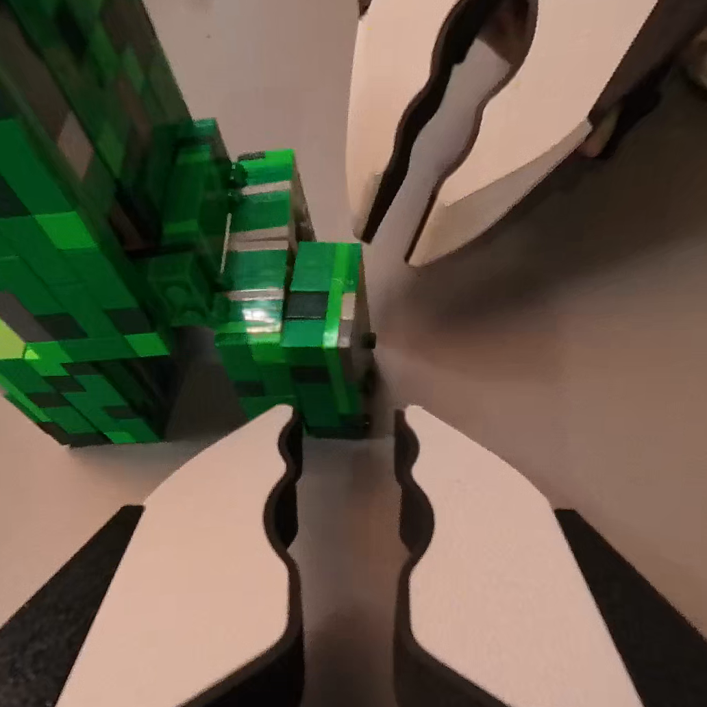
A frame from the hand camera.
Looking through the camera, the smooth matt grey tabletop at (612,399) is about 16.4 cm away.
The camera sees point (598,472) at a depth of 15.2 cm.
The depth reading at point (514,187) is 15.9 cm.
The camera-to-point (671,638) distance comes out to 6.7 cm.
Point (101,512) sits 16.1 cm from the camera.
